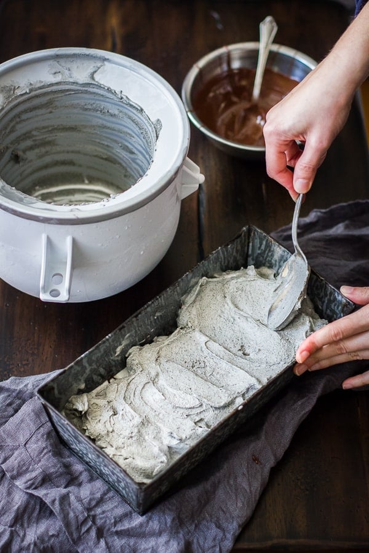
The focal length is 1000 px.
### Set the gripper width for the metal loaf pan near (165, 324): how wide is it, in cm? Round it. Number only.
12

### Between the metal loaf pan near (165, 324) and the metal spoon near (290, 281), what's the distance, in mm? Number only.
114

